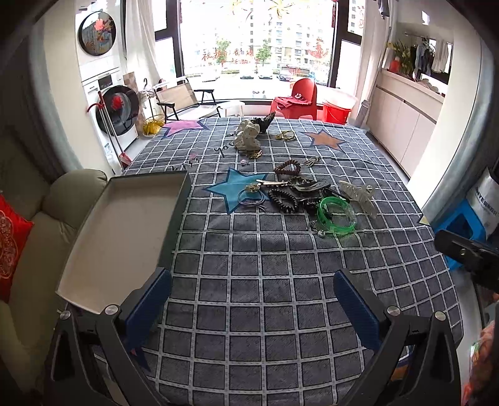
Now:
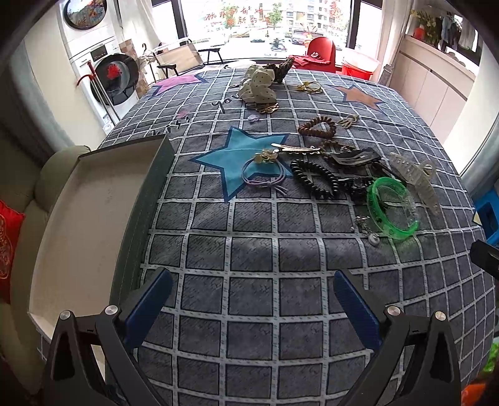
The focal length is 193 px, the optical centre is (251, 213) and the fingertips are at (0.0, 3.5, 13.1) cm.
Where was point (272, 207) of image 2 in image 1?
[256, 217]
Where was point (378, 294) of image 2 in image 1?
[326, 265]
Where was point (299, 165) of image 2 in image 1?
[273, 193]
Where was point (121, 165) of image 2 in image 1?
[149, 189]
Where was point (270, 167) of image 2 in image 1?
[255, 194]
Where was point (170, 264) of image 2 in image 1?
[194, 249]
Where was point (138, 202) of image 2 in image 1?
[174, 214]
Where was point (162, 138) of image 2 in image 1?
[182, 173]
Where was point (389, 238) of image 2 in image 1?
[334, 233]
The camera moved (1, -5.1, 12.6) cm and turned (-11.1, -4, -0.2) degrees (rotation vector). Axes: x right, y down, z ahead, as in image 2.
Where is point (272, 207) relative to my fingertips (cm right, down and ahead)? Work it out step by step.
Match in image 1: (256, 217)
Lens distortion: small
With the camera's turn undone = (256, 217) rotated by (11.1, 4, 0.2) degrees = (270, 179)
Shift in y = 179 - 207 = -28 px
Pixels from centre = 179 - 213 = -34 px
Depth = (focal length * move down - pixels from centre * move ahead) / shift = (193 * (-5.1) - (-34) * 12.6) / (-28) = (-984.3 - (-428.4)) / (-28) = -555.9 / (-28) = 19.9 cm
Right of the camera = (x - centre x) * depth / focal length = (272 - 251) * 19.9 / 193 = 2.2 cm
Down from the camera = (y - centre y) * depth / focal length = (207 - 213) * 19.9 / 193 = -0.6 cm
Offset = (right, down, depth) - fingertips = (2.2, -0.6, 19.9) - (0.0, 3.5, 13.1) = (2.2, -4.1, 6.8) cm
Between the fingers? no
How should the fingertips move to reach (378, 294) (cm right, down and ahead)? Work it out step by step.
Match in image 1: (326, 265)
Lens distortion: too large to triangulate
Estimated depth ~ 14.2 cm
Right of the camera ~ 12.0 cm
Down from the camera ~ 7.7 cm
Offset = (right, down, depth) - fingertips = (12.0, 7.7, 14.2) - (0.0, 3.5, 13.1) = (12.0, 4.2, 1.1) cm
Between the fingers? no
